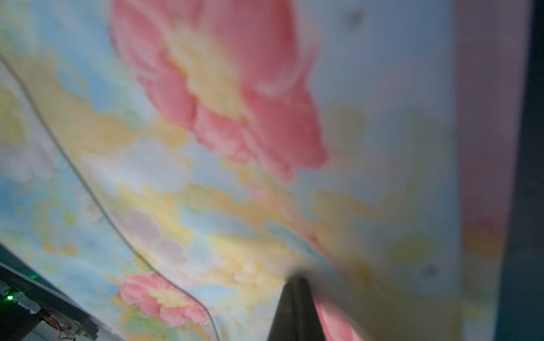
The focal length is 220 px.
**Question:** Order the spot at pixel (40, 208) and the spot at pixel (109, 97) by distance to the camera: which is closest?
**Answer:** Looks like the spot at pixel (109, 97).

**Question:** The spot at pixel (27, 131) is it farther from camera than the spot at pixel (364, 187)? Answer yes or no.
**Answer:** yes

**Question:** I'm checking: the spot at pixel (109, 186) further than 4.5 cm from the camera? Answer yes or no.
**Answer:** yes

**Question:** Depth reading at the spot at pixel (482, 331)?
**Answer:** Roughly 7.7 cm from the viewpoint.

